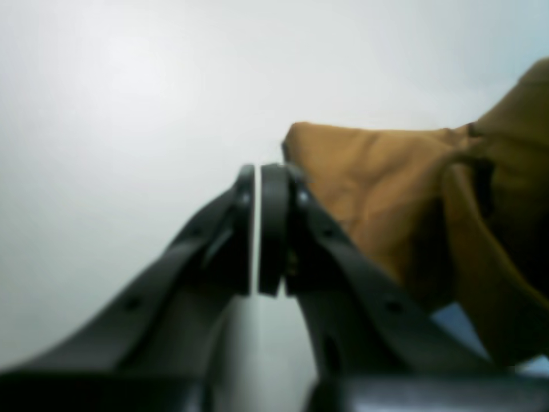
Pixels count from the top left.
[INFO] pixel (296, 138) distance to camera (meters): 0.16
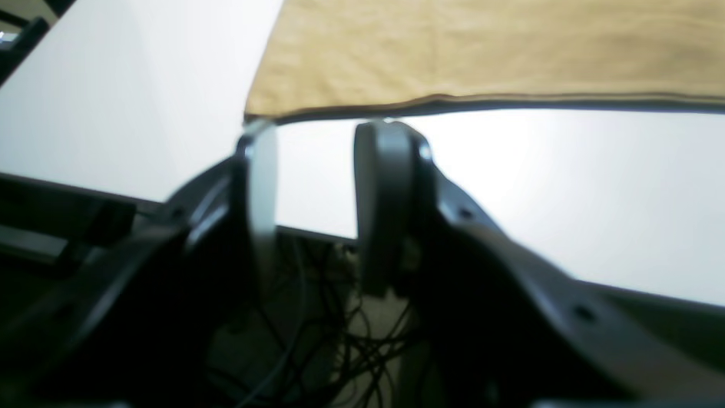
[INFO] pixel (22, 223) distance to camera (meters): 0.68
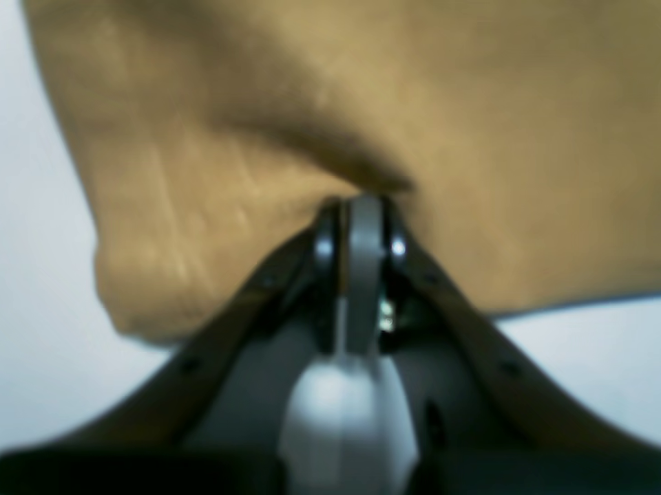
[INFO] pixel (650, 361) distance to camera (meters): 0.13
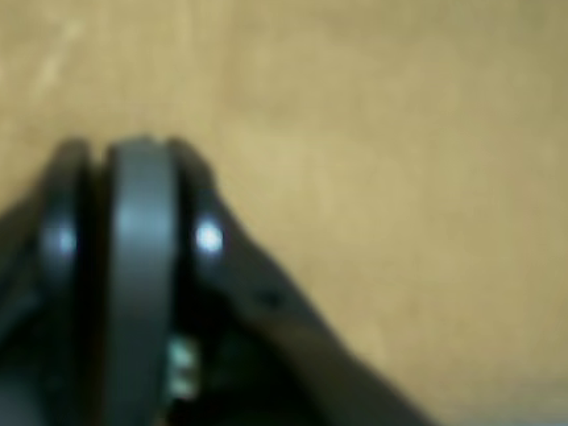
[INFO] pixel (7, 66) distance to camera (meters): 0.11
